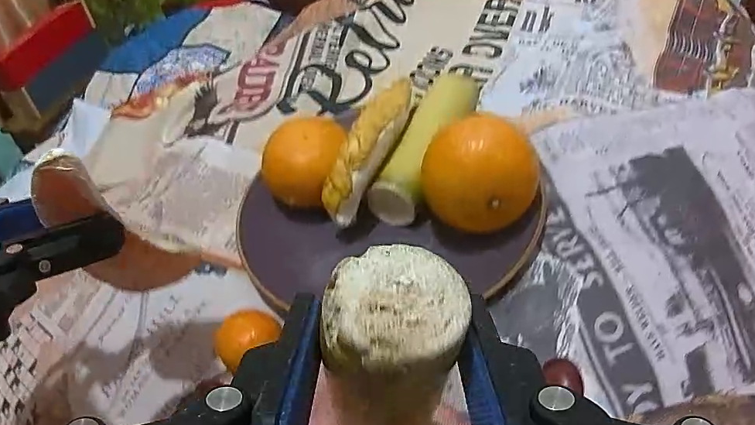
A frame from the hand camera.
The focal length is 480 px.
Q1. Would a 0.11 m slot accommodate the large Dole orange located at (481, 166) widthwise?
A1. yes

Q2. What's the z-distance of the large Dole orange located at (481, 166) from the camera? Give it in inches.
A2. 9.6

